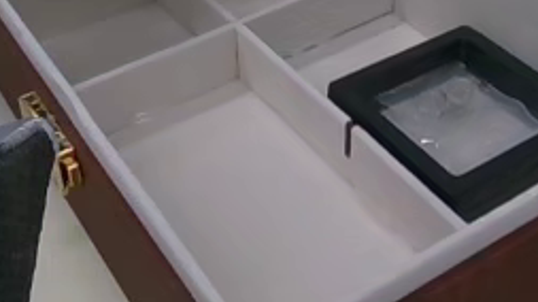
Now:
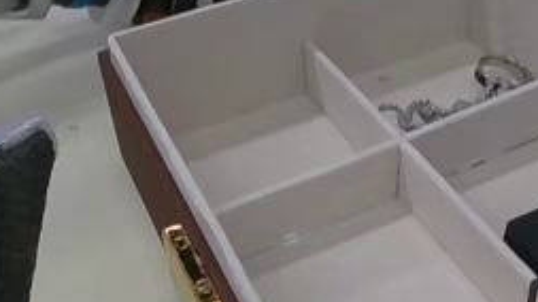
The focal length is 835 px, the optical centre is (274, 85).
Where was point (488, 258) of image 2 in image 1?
[313, 112]
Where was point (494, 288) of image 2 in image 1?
[320, 138]
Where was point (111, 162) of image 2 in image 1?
out of view
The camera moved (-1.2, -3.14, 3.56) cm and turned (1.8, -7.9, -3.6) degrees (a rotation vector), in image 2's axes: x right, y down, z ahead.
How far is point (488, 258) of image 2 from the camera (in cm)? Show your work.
In image 1: (313, 112)
Lens distortion: small
Without the rotation = (313, 112) rotated by (-1.8, 7.9, 3.6) degrees = (427, 145)
Parallax in y = 145 − 258 = -113 px
Pixels from centre = 145 − 85 = 60 px
Depth = (focal length × move down − pixels from centre × move ahead) / parallax = (835 × (-3.14) − 60 × 3.56) / (-113) = (-2621.9 − 213.6) / (-113) = -2835.5 / (-113) = 25.1 cm
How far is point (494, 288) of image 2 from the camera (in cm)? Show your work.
In image 1: (320, 138)
Lens distortion: small
Without the rotation = (320, 138) rotated by (-1.8, 7.9, 3.6) degrees = (433, 172)
Parallax in y = 172 − 288 = -116 px
Pixels from centre = 172 − 85 = 87 px
Depth = (focal length × move down − pixels from centre × move ahead) / parallax = (835 × (-3.14) − 87 × 3.56) / (-116) = (-2621.9 − 309.72) / (-116) = -2931.62 / (-116) = 25.3 cm
